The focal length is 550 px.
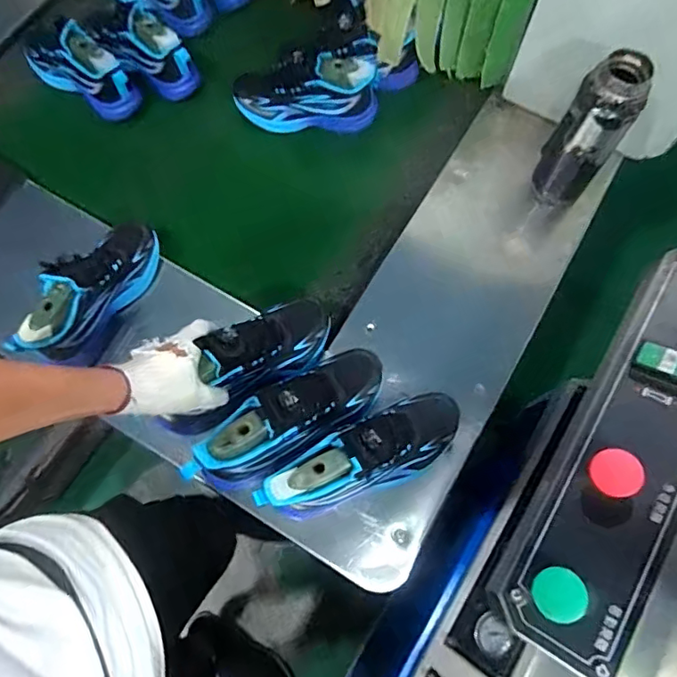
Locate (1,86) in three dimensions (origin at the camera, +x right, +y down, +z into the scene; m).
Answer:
(-0.587, -0.438, 0.950)

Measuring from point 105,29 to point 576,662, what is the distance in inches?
42.34

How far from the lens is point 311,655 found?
1282mm

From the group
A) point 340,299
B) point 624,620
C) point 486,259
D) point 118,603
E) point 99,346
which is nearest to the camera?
point 624,620

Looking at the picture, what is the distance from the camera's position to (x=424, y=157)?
88.1 cm

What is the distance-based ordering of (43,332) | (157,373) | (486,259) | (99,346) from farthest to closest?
(486,259) > (99,346) > (43,332) > (157,373)

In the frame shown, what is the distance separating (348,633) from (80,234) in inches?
41.24

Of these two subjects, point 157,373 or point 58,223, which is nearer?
point 157,373

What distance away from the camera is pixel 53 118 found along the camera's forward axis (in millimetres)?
960

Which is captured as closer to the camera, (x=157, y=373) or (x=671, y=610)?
(x=671, y=610)

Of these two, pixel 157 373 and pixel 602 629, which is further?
pixel 157 373

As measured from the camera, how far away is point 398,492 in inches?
28.55

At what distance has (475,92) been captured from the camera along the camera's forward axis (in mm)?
926

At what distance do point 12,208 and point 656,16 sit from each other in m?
0.95

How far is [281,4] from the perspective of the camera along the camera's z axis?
3.174 feet

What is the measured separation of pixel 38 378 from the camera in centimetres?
46.5

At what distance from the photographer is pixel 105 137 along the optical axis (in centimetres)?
96.9

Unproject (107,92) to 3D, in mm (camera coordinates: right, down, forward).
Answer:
(-377, -402, 889)

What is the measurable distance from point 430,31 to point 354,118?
0.584ft

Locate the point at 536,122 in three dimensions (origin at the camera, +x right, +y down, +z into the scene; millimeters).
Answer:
(324, -353, 892)

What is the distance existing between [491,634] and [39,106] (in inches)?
43.12

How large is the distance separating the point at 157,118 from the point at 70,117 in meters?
0.15

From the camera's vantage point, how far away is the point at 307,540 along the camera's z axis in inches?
28.27
